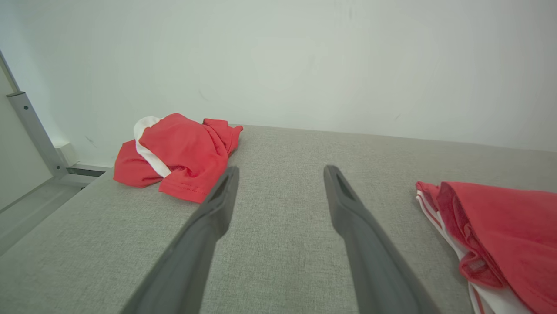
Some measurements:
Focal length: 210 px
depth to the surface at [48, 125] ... 0.735 m
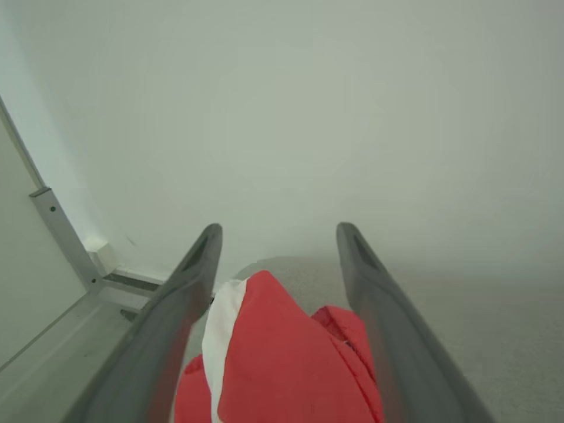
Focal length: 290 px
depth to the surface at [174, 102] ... 0.519 m
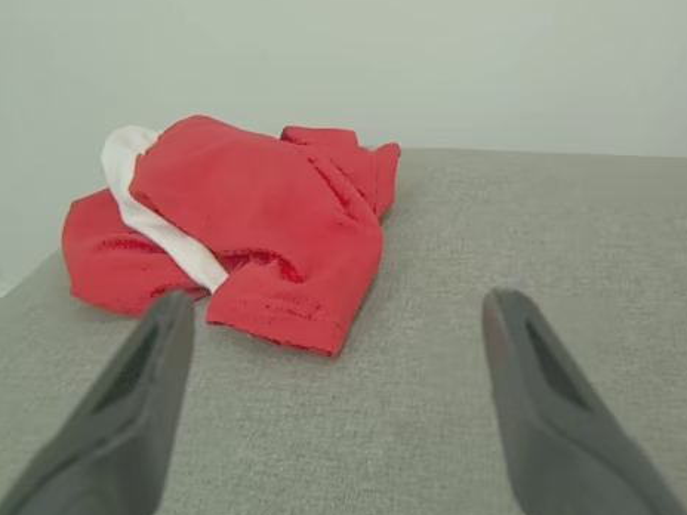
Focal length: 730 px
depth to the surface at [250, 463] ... 0.268 m
